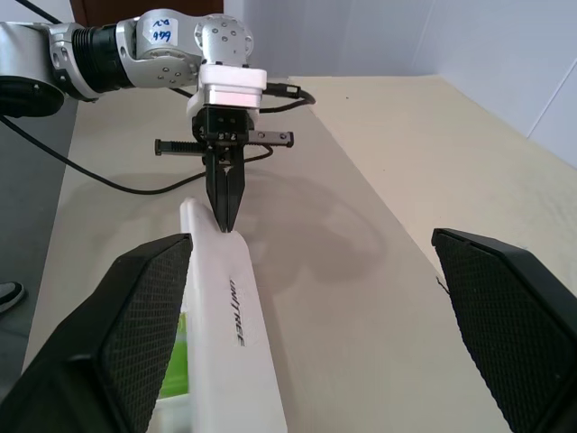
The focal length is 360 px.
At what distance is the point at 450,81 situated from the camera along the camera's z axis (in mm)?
812

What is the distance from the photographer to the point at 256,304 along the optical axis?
28.7 centimetres

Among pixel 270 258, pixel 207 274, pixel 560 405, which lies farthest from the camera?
pixel 270 258

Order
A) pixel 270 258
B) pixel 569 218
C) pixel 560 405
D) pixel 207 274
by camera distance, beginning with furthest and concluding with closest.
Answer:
pixel 569 218 → pixel 270 258 → pixel 207 274 → pixel 560 405

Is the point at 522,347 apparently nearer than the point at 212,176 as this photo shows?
Yes

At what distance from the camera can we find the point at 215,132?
281mm

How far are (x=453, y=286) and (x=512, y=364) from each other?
1.04 inches

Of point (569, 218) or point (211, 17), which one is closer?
point (211, 17)

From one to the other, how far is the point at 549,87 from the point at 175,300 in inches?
30.75

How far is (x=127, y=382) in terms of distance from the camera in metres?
0.062

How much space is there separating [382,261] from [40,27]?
0.385 metres

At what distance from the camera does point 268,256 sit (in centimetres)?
36.8

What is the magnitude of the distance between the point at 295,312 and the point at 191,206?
0.441 feet

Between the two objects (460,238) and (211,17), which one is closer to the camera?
(460,238)

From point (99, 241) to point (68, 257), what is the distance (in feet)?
0.102

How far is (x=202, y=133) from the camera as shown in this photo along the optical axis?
300 millimetres

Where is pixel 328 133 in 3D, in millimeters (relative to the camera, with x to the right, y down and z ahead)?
(74, -132, 571)

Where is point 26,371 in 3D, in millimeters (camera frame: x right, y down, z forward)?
(-39, 24, 53)

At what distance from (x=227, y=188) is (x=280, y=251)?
0.107 metres

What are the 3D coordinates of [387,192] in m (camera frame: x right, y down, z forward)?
(0.141, -0.031, 0.479)

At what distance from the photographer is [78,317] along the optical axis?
61 millimetres

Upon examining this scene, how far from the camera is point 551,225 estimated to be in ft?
1.564

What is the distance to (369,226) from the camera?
1.393 ft
